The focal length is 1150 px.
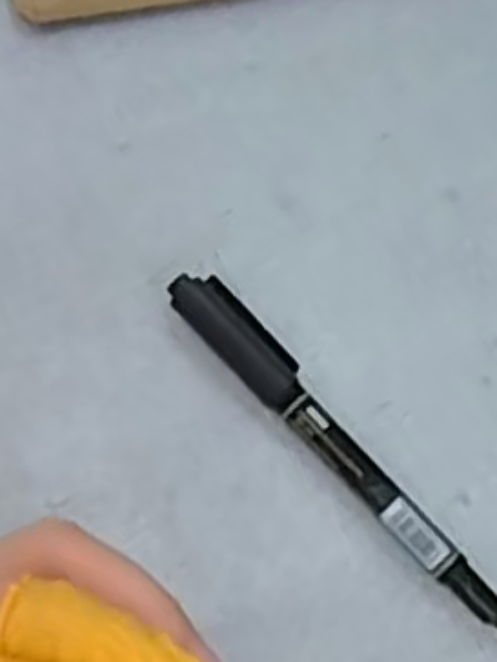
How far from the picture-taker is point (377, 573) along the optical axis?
32.5 centimetres

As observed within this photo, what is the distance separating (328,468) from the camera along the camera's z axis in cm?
33.0

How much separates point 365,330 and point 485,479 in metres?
0.053

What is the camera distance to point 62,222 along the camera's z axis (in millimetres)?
346

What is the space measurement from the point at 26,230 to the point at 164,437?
7.5cm

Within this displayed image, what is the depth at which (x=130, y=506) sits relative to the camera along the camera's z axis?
0.318 meters

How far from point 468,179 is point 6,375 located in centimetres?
15.8

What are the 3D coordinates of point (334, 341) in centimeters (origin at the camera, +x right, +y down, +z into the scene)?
(2.5, 0.2, 34.4)

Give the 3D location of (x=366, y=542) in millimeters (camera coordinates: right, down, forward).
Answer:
(32, 57, 327)

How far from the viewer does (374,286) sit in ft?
1.154

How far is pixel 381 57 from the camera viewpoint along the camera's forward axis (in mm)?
380

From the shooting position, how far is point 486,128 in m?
0.380

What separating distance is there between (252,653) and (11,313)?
114mm

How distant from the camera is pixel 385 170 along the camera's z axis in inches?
14.45

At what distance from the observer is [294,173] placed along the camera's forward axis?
36.3cm

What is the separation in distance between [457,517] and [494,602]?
0.99 inches

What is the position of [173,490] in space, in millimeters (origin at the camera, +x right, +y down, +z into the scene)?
(-21, 43, 322)

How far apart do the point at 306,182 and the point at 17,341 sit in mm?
103
